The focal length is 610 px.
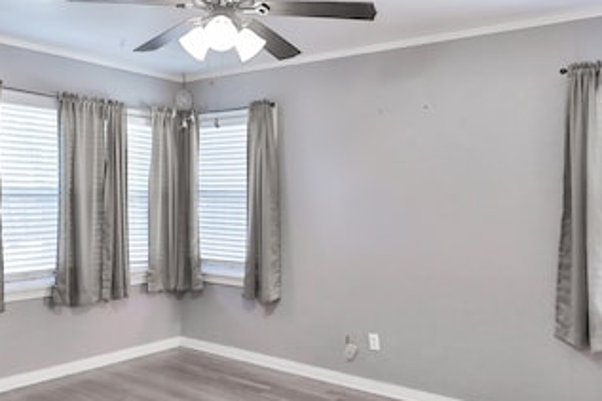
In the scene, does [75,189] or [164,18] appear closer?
[164,18]

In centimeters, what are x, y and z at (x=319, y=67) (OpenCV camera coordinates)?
(15, -110, 499)

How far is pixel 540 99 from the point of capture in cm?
403

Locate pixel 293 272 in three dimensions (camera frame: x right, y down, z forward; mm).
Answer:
(-76, 610, 5175)

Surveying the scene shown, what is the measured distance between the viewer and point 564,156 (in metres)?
3.89

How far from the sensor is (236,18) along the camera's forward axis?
2863 millimetres

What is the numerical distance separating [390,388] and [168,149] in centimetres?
285

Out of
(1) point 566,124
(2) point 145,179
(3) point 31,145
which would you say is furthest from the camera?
(2) point 145,179

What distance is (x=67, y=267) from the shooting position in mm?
4761

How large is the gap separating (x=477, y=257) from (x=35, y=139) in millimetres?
3429

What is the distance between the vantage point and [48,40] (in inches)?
177

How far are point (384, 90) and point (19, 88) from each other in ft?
9.19

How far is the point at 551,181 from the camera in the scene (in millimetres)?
4009

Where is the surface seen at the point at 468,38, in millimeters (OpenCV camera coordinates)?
(1151, -1126, 4302)

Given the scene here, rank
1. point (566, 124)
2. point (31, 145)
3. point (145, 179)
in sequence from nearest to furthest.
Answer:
point (566, 124)
point (31, 145)
point (145, 179)

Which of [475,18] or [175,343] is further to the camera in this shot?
[175,343]

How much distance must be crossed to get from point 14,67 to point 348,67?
260 cm

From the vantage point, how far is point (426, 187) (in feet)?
14.7

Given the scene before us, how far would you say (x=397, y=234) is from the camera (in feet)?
15.2

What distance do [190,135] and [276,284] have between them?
1683 millimetres

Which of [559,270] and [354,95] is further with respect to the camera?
[354,95]

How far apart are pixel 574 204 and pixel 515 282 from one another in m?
0.66

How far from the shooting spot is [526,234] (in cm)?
410
